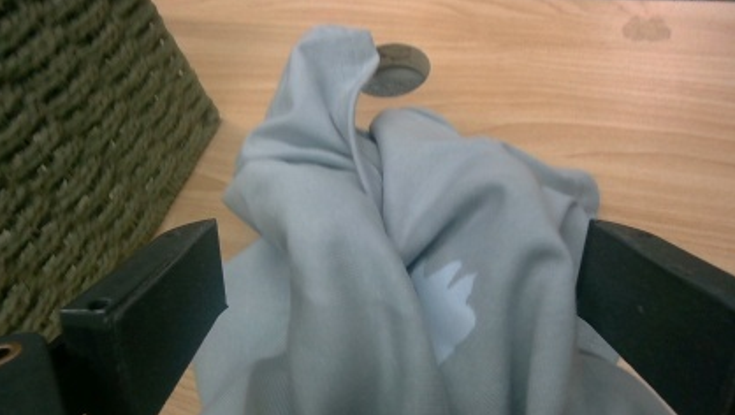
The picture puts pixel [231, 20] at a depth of 29.0 centimeters.
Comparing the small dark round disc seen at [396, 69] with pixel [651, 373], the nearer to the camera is pixel [651, 373].
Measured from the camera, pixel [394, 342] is 7.0 centimeters away.
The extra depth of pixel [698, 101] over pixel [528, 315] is 12.7 centimeters.
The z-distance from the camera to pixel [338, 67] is 15.4 centimeters.
